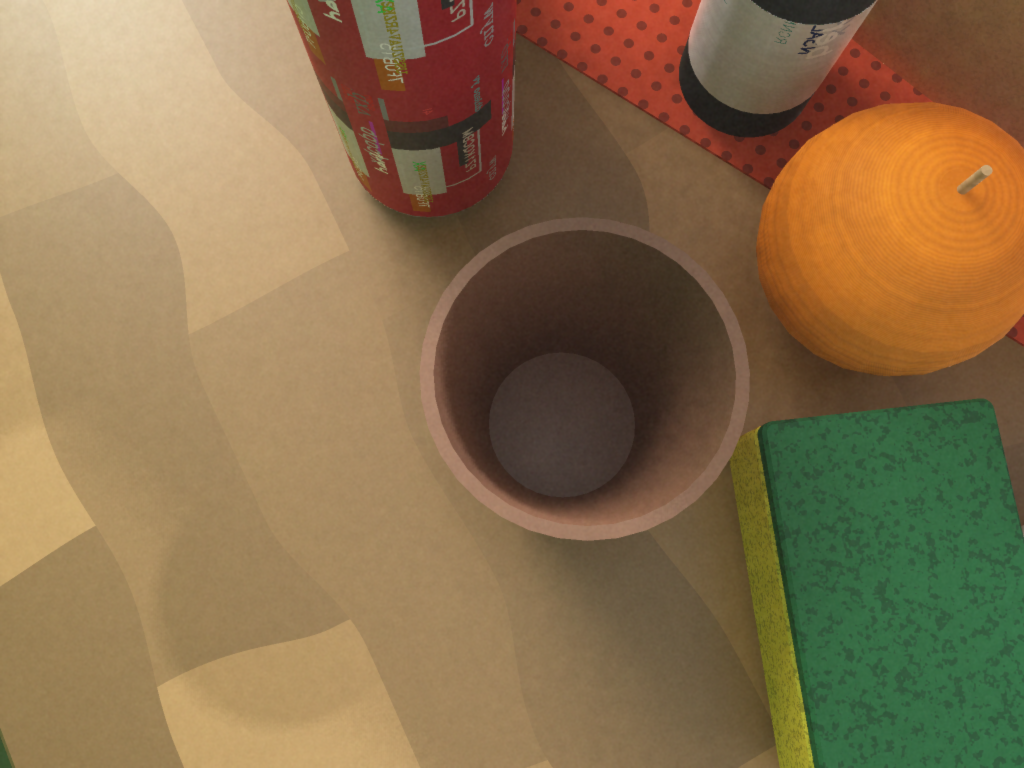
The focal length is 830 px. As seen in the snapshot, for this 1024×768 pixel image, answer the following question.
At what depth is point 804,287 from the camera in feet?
0.703

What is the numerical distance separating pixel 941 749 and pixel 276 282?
0.732 ft

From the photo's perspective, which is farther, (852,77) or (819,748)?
(852,77)

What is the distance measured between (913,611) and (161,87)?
0.898ft

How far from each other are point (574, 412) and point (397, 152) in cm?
9.0

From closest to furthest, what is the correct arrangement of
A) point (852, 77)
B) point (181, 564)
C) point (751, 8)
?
point (751, 8)
point (181, 564)
point (852, 77)

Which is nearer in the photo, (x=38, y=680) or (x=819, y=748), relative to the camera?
(x=819, y=748)

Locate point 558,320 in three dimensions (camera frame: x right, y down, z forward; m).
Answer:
(0.013, -0.018, 0.231)

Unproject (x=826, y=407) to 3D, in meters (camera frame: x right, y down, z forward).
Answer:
(0.097, 0.007, 0.256)

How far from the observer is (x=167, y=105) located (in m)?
0.274

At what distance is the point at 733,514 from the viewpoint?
9.80 inches

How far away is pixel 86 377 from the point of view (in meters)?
0.255

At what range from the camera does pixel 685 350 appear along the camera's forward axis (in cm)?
20.4

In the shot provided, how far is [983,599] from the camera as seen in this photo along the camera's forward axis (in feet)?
0.684

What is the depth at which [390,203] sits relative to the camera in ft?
0.846

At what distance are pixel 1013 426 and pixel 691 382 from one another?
0.121 meters

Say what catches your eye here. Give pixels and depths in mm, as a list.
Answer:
- cup [584,378]: 253 mm

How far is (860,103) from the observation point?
0.902 ft
